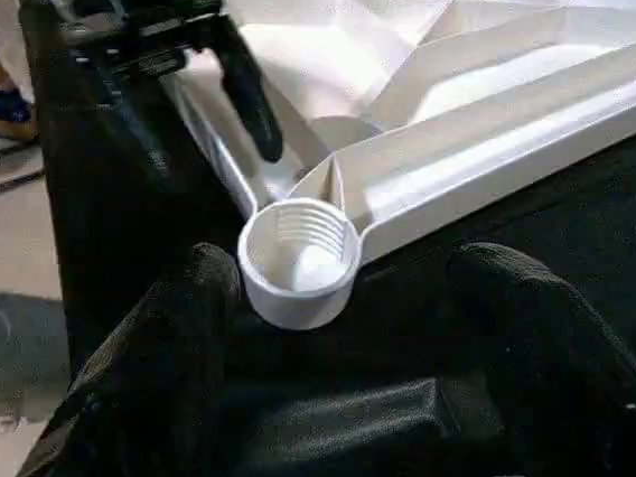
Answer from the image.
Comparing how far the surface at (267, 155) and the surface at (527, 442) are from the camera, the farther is the surface at (267, 155).
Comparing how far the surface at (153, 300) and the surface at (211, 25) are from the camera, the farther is the surface at (211, 25).
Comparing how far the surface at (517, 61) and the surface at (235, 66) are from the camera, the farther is the surface at (517, 61).
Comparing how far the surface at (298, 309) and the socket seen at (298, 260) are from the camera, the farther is the socket seen at (298, 260).
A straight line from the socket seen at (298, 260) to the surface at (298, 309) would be 41 mm long.
